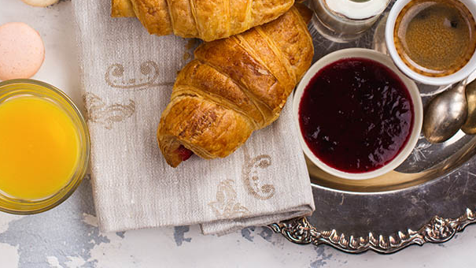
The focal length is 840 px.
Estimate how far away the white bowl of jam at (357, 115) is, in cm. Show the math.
Edge pixels: (357, 47), (357, 182)
Actual span ≈ 9.2 cm
Apparent span = 182 − 47 = 135 px
Depth = focal length × actual span / apparent span = 840 × 9.2 / 135 = 57.2 cm
